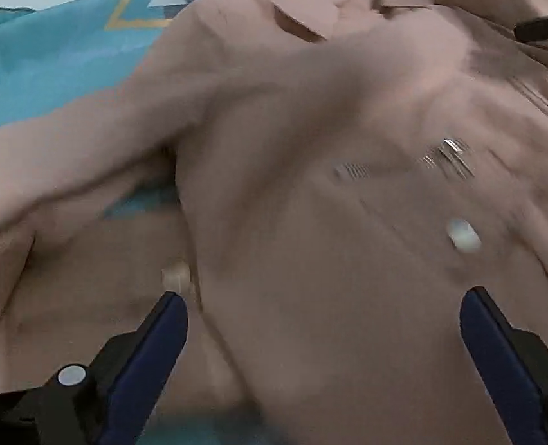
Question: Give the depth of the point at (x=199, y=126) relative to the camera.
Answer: About 22.0 cm.

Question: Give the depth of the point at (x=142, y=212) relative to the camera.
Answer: About 21.1 cm.

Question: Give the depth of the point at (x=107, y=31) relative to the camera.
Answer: About 40.6 cm.

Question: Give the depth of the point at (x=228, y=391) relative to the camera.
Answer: About 15.0 cm.

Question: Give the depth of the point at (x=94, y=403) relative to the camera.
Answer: About 7.3 cm.

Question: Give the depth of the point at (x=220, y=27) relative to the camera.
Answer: About 29.2 cm.

